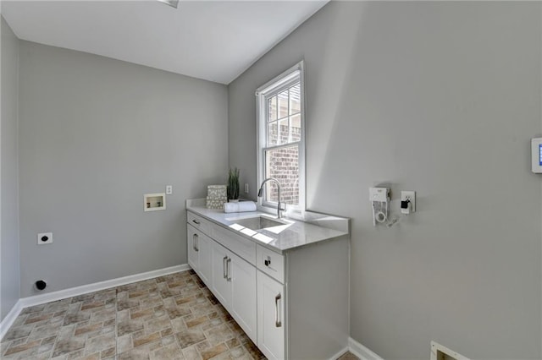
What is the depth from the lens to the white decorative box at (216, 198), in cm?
299.6
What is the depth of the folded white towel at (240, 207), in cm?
266.2
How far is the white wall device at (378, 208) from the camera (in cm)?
148.9
